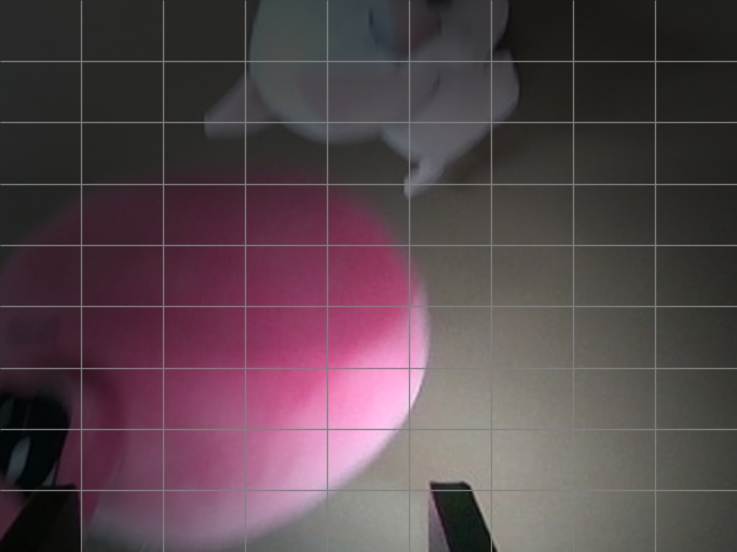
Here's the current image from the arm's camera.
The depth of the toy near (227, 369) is 319 millimetres.
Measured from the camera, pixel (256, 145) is 686 millimetres away.
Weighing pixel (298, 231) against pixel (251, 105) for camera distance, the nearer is pixel (298, 231).
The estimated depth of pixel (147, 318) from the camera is 320 millimetres.
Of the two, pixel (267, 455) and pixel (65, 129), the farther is pixel (65, 129).
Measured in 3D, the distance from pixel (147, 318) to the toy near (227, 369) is 36 millimetres.
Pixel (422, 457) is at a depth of 724 millimetres.
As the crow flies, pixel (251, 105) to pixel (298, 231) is 153 millimetres.
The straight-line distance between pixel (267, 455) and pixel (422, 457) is 412 millimetres.
